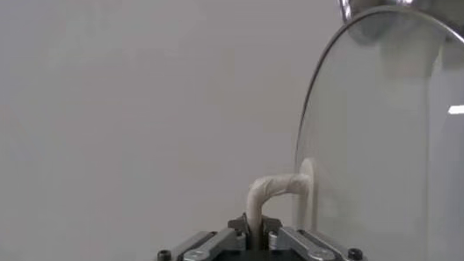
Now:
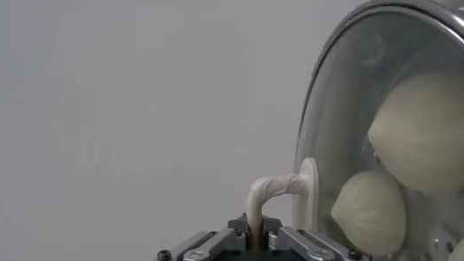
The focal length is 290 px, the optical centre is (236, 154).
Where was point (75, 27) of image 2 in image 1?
out of view
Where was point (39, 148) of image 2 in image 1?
out of view
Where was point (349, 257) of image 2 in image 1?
on the gripper
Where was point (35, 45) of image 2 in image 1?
out of view
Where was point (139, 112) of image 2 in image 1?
out of view
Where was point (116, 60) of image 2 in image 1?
out of view
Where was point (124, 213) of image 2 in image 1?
[179, 30]
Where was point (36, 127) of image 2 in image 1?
out of view
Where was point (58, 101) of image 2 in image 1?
out of view
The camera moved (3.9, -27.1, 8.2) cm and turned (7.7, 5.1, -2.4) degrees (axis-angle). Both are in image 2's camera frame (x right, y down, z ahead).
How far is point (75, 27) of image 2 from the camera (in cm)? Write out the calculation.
Match in image 1: out of view, so can't triangulate
Depth by eye ~ 49.5 cm
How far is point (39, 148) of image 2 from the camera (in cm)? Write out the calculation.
Match in image 1: out of view, so can't triangulate
Depth by eye ~ 49.5 cm
